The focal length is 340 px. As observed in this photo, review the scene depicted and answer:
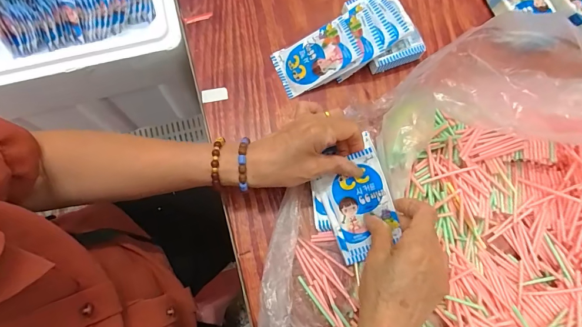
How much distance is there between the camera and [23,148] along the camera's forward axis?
296 mm

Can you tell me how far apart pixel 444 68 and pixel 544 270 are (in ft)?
0.81

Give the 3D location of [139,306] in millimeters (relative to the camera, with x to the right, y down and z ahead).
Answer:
(-155, 147, 352)

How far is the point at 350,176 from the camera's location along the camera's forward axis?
374 millimetres

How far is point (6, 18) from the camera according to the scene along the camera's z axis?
592mm

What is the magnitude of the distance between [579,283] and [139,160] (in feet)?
1.52

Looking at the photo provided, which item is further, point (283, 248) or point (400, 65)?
point (400, 65)

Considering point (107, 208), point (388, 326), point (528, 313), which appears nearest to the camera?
point (388, 326)

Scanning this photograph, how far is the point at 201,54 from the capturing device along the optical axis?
0.46 meters

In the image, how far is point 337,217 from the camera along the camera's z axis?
1.251ft

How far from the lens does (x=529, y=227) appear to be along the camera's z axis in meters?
0.39

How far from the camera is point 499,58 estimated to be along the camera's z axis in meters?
0.35

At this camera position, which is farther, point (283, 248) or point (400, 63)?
point (400, 63)

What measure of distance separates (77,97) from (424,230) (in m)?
0.49

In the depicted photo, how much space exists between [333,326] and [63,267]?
0.26m

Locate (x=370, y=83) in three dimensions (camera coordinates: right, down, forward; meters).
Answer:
(0.104, -0.104, 0.447)

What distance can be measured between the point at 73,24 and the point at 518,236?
0.77 meters

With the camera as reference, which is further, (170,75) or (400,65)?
(170,75)

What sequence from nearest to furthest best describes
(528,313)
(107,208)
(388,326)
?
1. (388,326)
2. (528,313)
3. (107,208)

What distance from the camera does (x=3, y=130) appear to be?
293mm

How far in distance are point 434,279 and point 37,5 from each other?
730 millimetres

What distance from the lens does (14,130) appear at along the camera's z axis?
0.988ft

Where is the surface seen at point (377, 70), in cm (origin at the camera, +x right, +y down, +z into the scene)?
(11.3, -12.1, 45.0)
